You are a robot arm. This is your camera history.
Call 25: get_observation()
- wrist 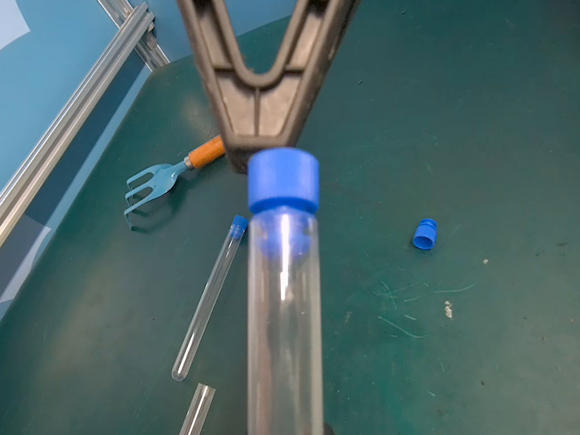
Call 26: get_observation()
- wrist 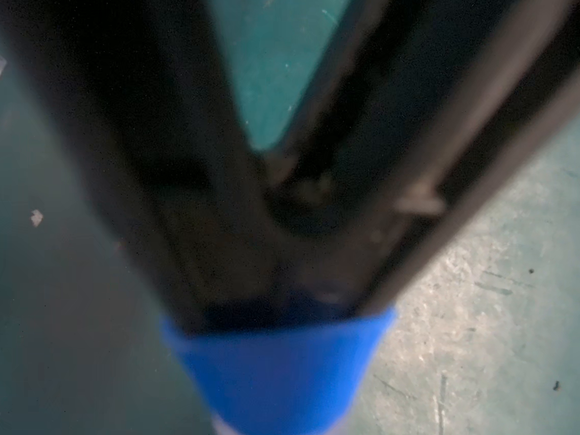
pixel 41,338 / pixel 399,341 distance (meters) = 0.145
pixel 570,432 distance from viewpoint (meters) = 0.131
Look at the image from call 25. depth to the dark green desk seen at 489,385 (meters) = 0.201
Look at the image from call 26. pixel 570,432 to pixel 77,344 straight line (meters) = 0.198
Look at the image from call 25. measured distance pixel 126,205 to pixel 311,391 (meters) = 0.473
